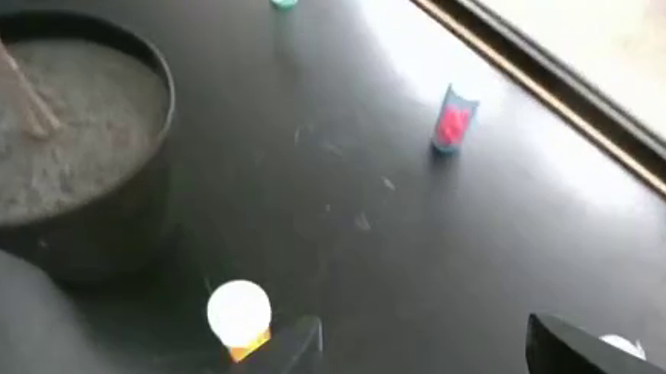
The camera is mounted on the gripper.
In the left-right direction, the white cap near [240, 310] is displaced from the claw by 2.8 in left.
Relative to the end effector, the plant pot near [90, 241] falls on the left.
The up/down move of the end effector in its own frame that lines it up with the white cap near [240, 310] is 1.5 in down.
